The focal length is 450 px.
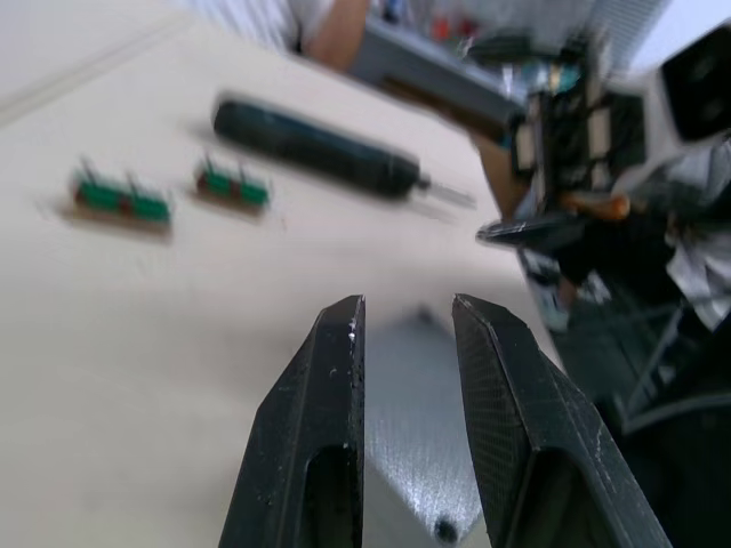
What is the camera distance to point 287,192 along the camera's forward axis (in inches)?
12.70

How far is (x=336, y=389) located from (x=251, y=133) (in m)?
0.31

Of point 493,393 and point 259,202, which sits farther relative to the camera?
point 259,202

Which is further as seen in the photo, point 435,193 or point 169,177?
point 435,193

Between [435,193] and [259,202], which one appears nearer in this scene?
[259,202]

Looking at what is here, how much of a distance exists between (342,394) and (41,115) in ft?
1.01

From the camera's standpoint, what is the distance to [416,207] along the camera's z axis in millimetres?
389

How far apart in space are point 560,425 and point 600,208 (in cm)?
20.9

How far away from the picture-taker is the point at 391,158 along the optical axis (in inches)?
14.63

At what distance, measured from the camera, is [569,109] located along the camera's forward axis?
9.11 inches

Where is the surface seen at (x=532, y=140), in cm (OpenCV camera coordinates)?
(9.0, -7.2, 24.6)

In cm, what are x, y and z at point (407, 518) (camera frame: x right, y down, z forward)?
(1.4, 8.9, 16.1)

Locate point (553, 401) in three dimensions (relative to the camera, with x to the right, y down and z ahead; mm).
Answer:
(26, 18, 63)

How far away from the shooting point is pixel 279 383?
0.233 feet

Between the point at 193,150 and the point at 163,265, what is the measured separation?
0.402ft

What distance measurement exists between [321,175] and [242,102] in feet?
0.26

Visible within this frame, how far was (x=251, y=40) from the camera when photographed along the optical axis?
0.58m

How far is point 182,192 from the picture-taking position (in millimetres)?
272

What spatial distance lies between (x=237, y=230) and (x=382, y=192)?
15.1 cm

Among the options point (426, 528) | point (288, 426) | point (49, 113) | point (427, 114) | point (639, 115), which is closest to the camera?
point (288, 426)

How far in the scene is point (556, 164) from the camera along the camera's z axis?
24.6 centimetres

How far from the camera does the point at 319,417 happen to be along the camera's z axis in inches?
2.39

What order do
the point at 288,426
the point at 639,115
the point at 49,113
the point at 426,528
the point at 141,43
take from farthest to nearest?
the point at 141,43 → the point at 49,113 → the point at 639,115 → the point at 426,528 → the point at 288,426
